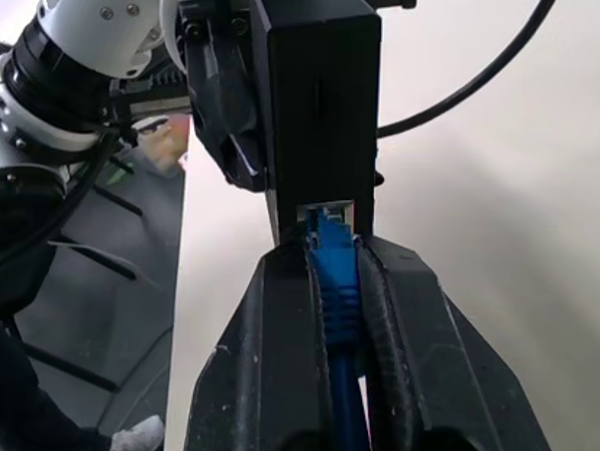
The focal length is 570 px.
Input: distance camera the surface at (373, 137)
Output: approx. 10.5 cm
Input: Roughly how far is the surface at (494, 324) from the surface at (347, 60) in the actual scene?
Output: approx. 19.5 cm
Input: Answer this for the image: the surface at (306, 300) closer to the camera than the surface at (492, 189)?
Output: yes
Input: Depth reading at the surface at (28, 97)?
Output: approx. 25.8 cm
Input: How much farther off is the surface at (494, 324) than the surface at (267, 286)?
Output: approx. 18.3 cm
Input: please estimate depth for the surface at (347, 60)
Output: approx. 9.6 cm
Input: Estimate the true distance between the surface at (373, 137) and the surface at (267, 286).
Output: approx. 4.1 cm
